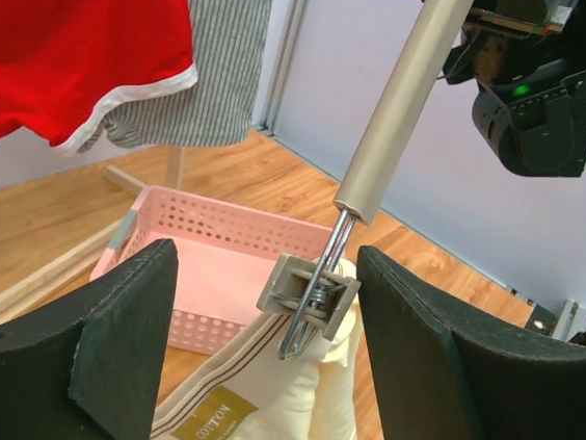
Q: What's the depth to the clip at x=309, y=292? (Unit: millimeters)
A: 145 millimeters
